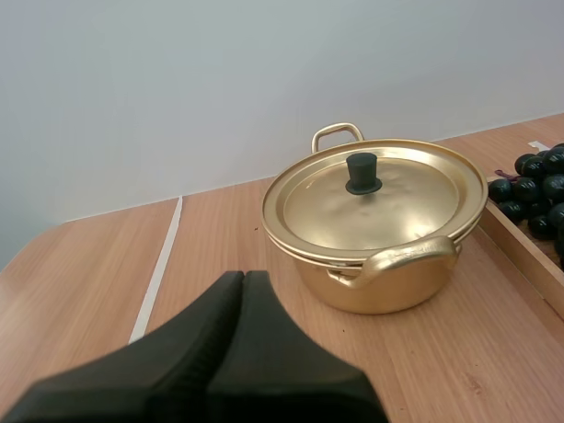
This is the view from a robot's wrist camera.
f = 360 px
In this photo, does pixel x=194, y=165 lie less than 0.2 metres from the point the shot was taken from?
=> No
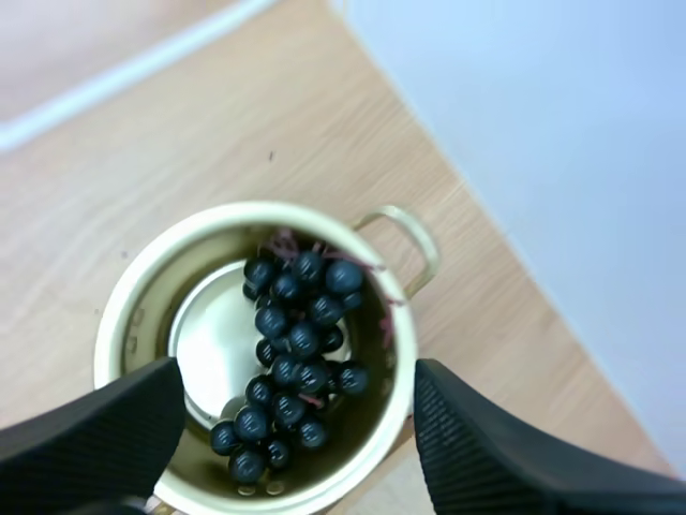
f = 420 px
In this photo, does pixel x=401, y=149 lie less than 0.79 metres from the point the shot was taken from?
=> Yes
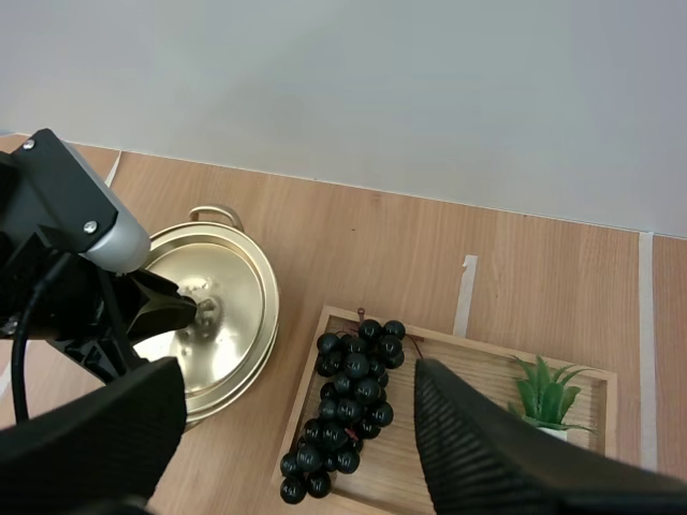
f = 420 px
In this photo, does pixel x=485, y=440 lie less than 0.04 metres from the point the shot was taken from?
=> No
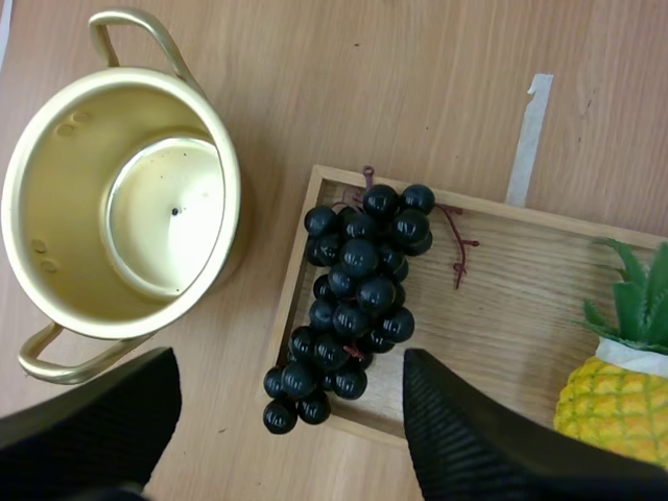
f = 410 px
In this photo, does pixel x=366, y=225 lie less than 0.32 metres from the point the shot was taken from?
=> Yes
